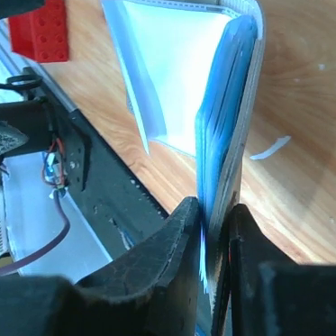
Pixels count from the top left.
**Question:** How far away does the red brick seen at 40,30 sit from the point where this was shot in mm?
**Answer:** approximately 407 mm

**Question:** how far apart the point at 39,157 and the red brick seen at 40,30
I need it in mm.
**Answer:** approximately 244 mm

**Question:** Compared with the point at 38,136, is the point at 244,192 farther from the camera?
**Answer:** no

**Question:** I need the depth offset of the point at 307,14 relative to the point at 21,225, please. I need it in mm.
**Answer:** approximately -661 mm

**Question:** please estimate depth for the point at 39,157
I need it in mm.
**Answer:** approximately 608 mm

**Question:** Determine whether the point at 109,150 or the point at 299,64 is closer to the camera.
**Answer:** the point at 299,64

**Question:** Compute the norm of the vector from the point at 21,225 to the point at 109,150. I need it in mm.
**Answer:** approximately 511 mm

